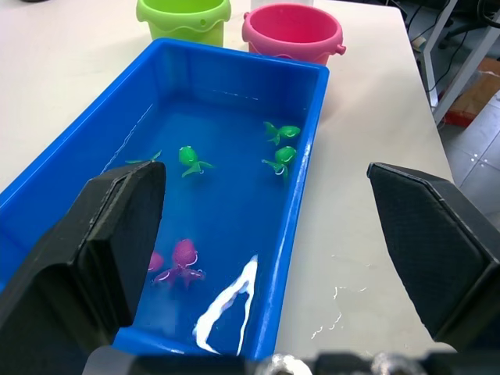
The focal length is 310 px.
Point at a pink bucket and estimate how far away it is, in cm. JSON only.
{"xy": [295, 31], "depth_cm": 40.0}
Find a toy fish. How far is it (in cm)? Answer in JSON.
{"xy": [188, 156], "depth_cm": 30.1}
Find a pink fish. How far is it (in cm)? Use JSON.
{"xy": [184, 257], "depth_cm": 23.4}
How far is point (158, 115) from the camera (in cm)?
35.3
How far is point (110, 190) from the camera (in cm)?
6.8
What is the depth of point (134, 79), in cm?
29.9
